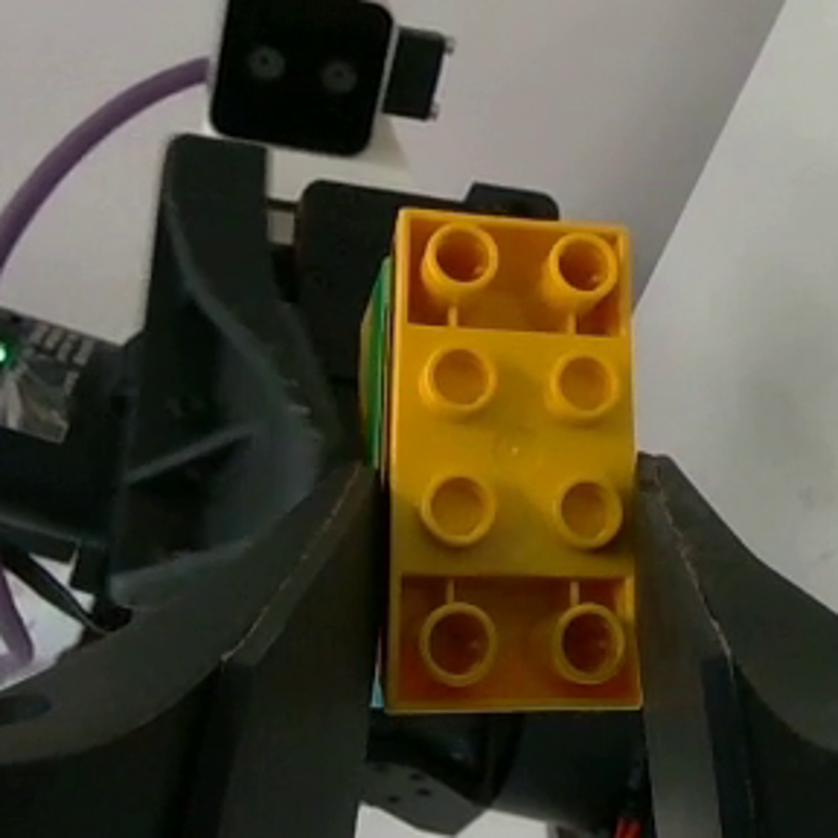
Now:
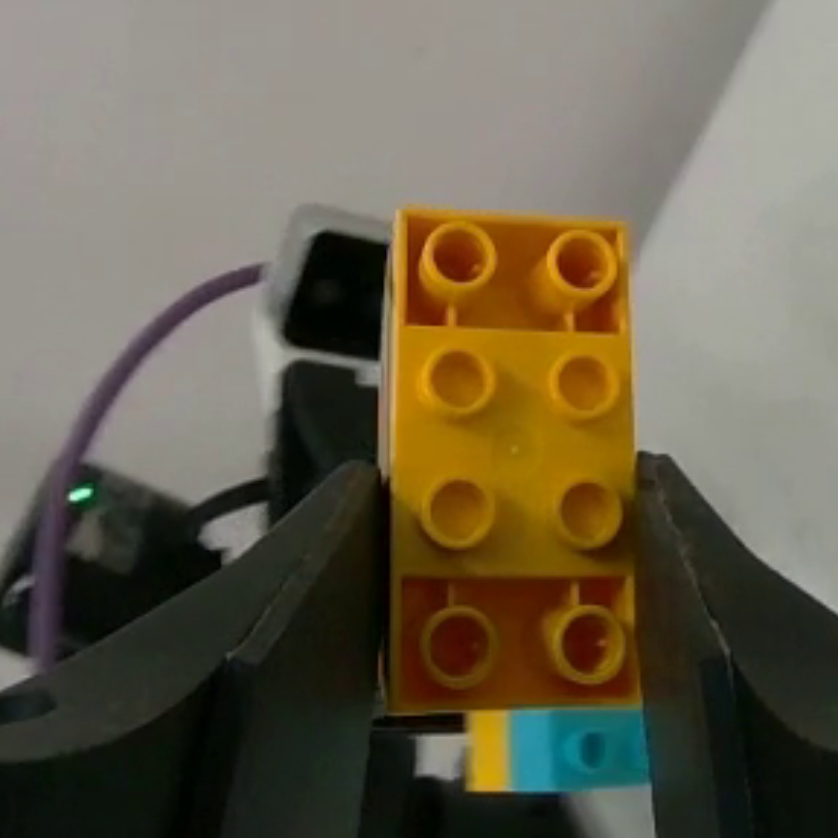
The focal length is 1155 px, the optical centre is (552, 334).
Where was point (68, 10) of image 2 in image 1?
out of view
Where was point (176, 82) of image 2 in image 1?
out of view
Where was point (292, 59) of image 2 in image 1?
out of view
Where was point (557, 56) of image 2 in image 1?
out of view
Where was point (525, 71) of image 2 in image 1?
out of view
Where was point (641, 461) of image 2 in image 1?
on the gripper
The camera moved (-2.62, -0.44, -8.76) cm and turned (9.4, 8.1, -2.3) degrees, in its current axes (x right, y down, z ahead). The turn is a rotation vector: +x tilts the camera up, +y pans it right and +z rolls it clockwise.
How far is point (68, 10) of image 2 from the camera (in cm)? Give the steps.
Match in image 1: out of view, so can't triangulate
Depth by eye ≈ 65.1 cm
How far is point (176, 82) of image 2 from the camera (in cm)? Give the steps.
Match in image 1: out of view, so can't triangulate
Depth by eye ≈ 67.9 cm
